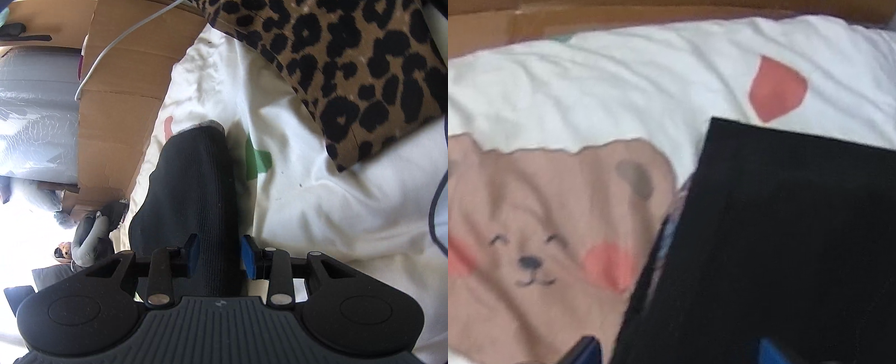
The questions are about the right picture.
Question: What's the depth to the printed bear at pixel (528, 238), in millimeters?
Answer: 287 millimeters

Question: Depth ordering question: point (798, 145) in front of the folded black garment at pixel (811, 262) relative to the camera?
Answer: no

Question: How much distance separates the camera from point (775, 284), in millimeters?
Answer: 245 millimeters

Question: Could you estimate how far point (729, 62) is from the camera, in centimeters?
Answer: 39.2 centimeters

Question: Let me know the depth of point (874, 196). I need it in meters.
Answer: 0.290 meters

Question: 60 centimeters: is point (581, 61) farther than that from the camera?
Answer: no

